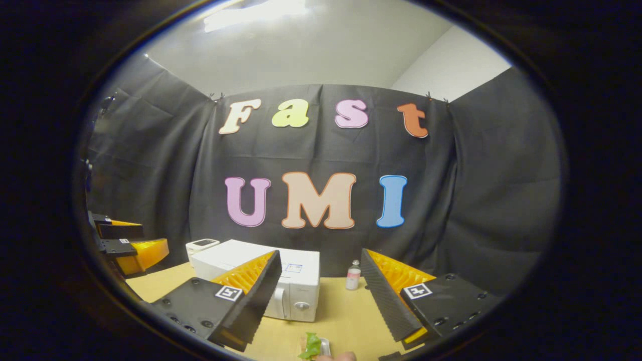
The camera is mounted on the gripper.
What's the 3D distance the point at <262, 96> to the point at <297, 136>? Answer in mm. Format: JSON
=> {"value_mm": 494}
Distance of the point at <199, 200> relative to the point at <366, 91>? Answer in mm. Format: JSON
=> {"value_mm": 1358}
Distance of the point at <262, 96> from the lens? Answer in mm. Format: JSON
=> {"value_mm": 904}
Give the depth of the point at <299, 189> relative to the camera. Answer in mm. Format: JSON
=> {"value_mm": 801}
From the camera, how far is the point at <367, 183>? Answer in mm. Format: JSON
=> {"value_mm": 797}
